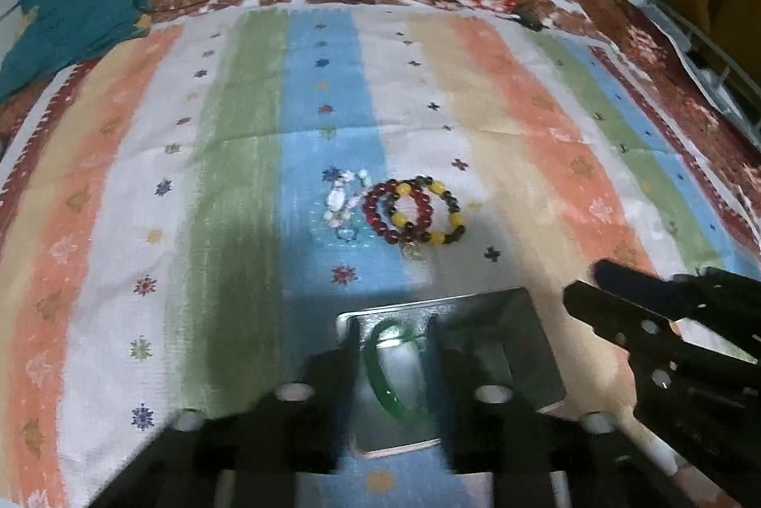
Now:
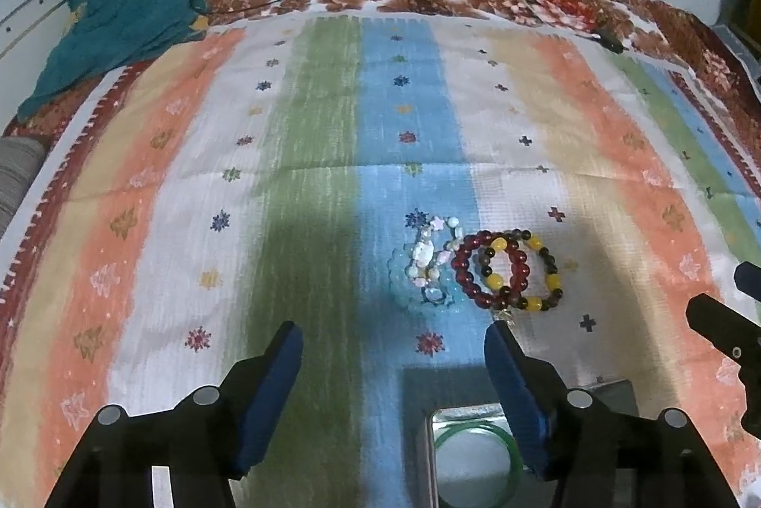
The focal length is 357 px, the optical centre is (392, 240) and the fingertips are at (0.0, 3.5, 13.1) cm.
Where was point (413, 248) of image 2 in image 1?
[327, 196]
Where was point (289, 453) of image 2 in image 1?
[223, 374]
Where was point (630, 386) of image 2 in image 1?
[528, 296]
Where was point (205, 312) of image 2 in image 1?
[150, 263]
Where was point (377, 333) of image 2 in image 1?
[297, 270]
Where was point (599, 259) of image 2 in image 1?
[502, 200]
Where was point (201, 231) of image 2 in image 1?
[146, 197]
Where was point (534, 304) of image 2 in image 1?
[437, 238]
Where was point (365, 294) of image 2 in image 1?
[286, 238]
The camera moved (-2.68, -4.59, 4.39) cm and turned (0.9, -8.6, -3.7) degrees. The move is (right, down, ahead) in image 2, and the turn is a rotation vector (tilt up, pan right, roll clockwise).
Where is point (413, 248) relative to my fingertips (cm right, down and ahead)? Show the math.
Same point in image 1: (327, 196)
Lens distortion: small
With the camera's turn undone = (327, 196) rotated by (-0.9, 8.6, 3.7) degrees = (384, 200)
Disparity in y = 200 - 248 = -48 px
Pixels from centre = 200 - 240 = -40 px
Depth = (focal length × move down - pixels from centre × move ahead) / disparity = (357 × (-4.59) - (-40) × 4.39) / (-48) = (-1638.63 - (-175.6)) / (-48) = -1463.03 / (-48) = 30.5 cm
Right of the camera = (x - centre x) × depth / focal length = (413 - 392) × 30.5 / 357 = 1.8 cm
Down from the camera = (y - centre y) × depth / focal length = (248 - 240) × 30.5 / 357 = 0.7 cm
From the fingertips = (right, down, depth) - fingertips = (1.8, 0.7, 30.5) - (0.0, 3.5, 13.1) = (1.8, -2.8, 17.4) cm
Between the fingers? no
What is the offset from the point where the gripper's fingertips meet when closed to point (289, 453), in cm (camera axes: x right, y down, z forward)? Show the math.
Same point in image 1: (223, 374)
Lens distortion: too large to triangulate
Estimated depth ≈ 20.7 cm
Right of the camera ≈ -7.1 cm
Down from the camera ≈ 14.7 cm
From the fingertips = (right, down, depth) - fingertips = (-7.1, 14.7, 20.7) - (0.0, 3.5, 13.1) = (-7.1, 11.2, 7.6) cm
Between the fingers? no
